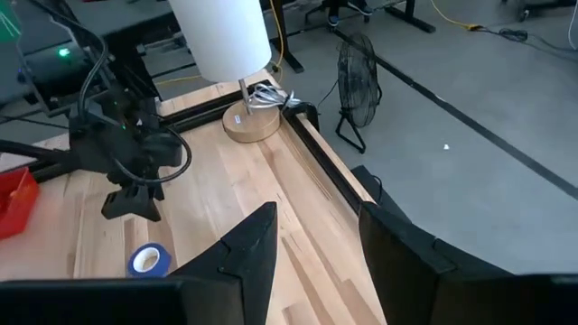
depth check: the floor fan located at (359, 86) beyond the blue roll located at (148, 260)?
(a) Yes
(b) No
(a)
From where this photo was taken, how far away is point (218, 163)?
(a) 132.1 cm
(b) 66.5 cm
(b)
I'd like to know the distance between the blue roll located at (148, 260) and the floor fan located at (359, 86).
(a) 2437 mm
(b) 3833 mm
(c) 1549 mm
(c)
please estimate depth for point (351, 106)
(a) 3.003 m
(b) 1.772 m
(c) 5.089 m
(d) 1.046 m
(b)
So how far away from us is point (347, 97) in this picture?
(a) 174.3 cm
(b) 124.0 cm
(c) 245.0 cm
(a)
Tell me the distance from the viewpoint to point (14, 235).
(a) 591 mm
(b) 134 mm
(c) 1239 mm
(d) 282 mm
(a)
